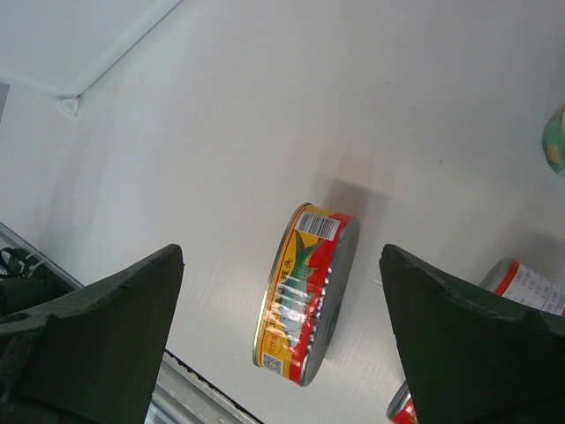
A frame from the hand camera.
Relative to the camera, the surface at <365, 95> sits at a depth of 0.31m.
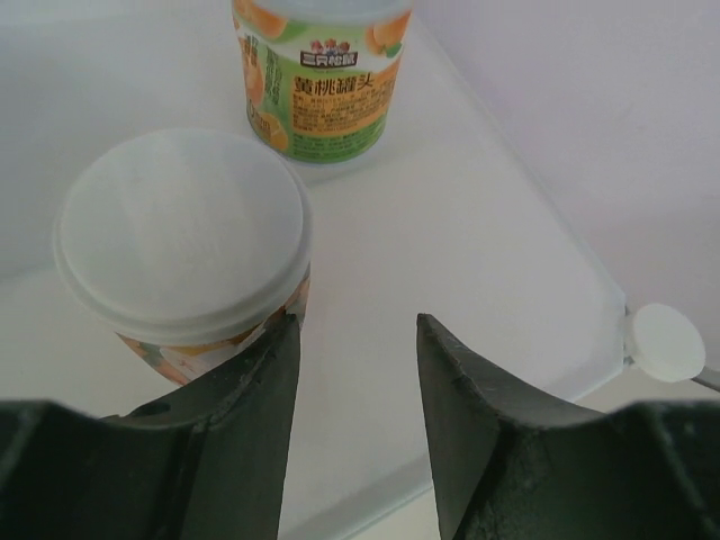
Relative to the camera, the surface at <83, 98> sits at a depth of 0.21m.
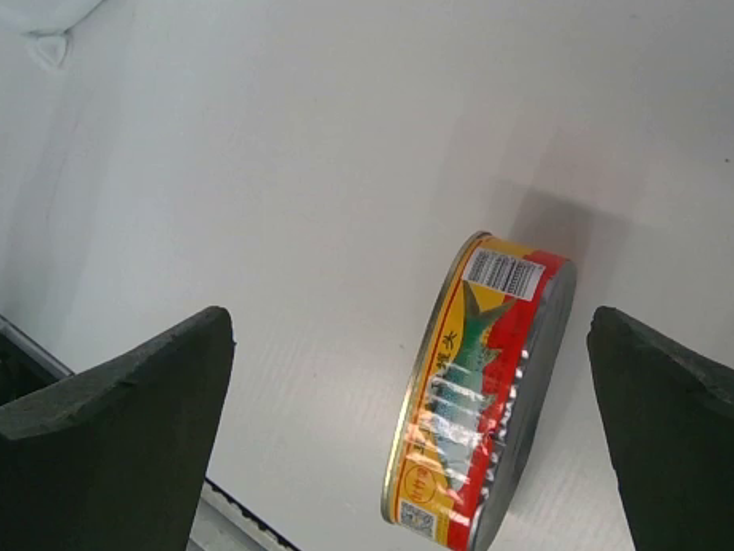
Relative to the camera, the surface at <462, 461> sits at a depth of 0.26m.
